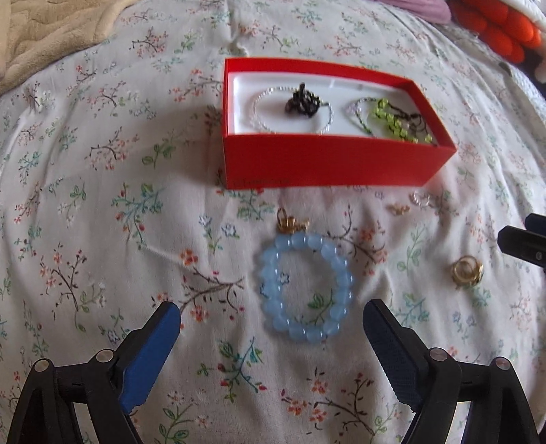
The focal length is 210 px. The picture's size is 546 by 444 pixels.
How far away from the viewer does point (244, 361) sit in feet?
0.451

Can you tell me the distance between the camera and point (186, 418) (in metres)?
0.115

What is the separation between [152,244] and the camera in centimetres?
15.9

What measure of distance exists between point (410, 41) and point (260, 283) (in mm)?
474

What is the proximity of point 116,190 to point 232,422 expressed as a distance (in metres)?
0.190

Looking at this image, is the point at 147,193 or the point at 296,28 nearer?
the point at 147,193

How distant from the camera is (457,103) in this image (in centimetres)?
27.1

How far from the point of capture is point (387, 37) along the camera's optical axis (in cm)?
29.7

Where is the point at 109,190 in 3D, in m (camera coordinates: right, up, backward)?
(-0.135, 0.032, -0.172)

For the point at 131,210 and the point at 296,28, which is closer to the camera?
the point at 131,210

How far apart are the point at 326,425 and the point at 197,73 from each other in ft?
1.121

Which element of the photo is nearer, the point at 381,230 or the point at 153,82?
the point at 381,230

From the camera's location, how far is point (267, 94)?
180 millimetres

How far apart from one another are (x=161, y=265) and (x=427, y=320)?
0.199m

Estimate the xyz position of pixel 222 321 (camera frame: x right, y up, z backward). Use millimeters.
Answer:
(-32, -57, -146)

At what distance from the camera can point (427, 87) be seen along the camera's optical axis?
275 millimetres

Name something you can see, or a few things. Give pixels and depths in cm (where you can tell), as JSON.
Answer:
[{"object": "floral bedsheet", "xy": [102, 205], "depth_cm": 16.7}, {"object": "pale blue translucent bead bracelet", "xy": [304, 286]}, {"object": "small gold charm", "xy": [292, 222], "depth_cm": 17.8}]

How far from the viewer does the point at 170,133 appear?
0.646 feet
